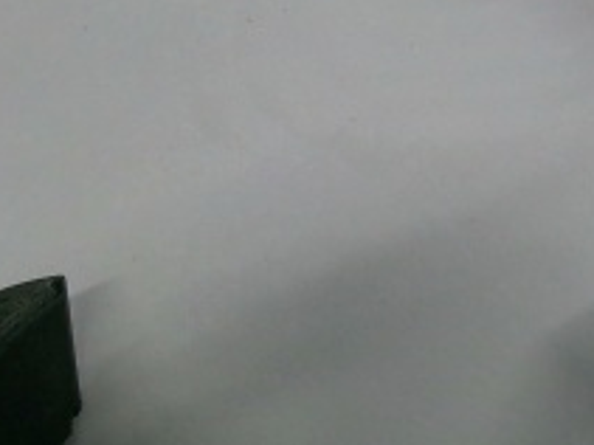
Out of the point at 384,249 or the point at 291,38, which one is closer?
the point at 384,249

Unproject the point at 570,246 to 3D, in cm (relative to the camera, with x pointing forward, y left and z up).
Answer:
(10.2, -4.6, -0.4)

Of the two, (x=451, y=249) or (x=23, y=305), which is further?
(x=451, y=249)

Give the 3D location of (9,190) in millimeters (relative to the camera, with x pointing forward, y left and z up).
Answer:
(112, 52, 6)

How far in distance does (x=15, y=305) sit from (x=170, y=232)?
3.2 cm

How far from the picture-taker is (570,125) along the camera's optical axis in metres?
0.12

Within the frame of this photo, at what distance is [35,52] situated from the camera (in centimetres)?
13.6

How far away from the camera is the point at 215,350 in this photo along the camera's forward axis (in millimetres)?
108

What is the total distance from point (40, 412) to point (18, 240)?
0.04 meters

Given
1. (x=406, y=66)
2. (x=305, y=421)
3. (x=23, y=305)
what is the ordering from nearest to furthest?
(x=23, y=305) → (x=305, y=421) → (x=406, y=66)

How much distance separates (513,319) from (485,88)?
0.170ft

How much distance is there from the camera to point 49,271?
102mm

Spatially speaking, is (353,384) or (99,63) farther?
(99,63)

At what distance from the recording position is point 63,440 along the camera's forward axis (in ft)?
0.28

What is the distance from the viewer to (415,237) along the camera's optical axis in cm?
10.4

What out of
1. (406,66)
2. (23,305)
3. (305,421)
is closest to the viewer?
(23,305)

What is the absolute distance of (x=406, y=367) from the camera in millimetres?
93

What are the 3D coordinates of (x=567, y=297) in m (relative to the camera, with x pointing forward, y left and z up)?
(0.098, -0.044, -0.012)

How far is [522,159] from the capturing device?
0.372ft

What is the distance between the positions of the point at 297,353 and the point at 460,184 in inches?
1.65

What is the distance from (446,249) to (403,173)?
17 millimetres

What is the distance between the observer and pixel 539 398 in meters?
0.09

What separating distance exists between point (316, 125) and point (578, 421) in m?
0.07
